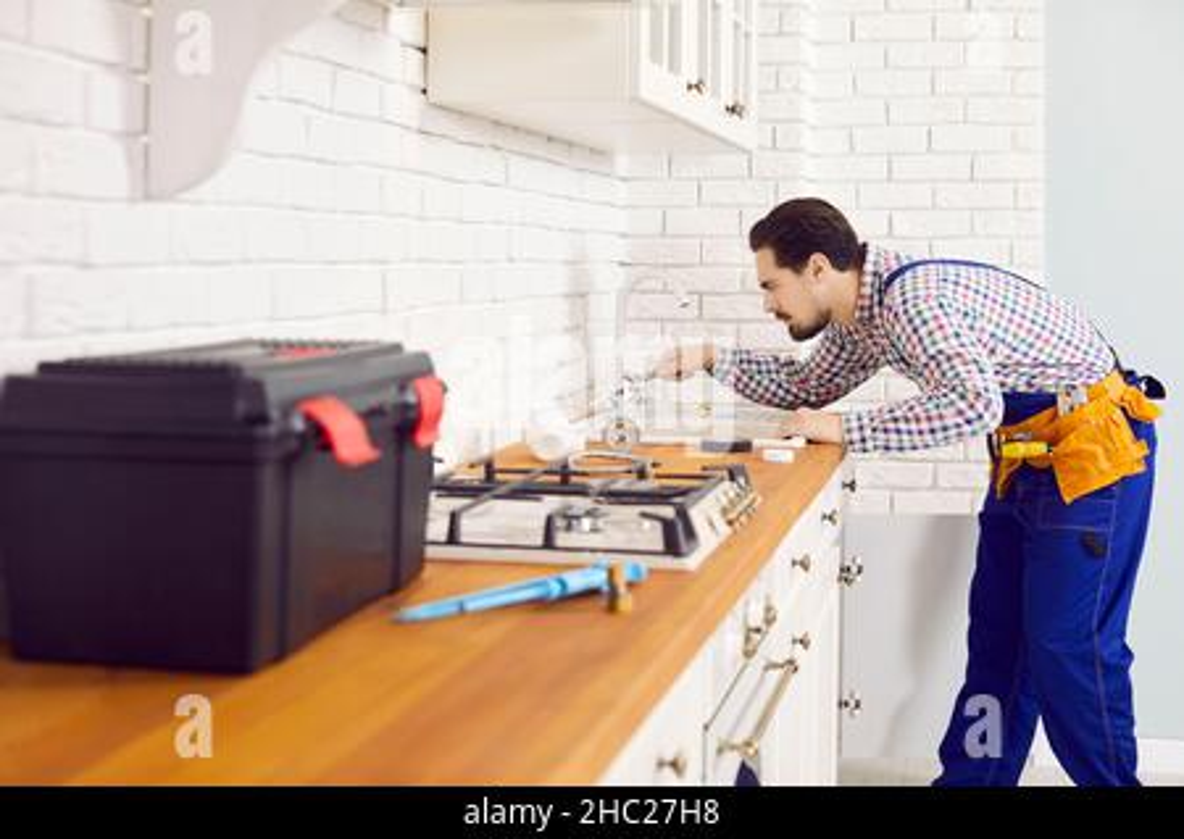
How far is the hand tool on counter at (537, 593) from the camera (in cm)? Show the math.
Endpoints: (401, 610), (648, 572)
Actual size ≈ 26.2 cm
Apparent size = sqrt((648 - 401)^2 + (610 - 572)^2) = 250 px
Focal length ≈ 1600 px
Distance from the camera = focal length * actual size / apparent size = 1600 * 26.2 / 250 = 167.7 cm
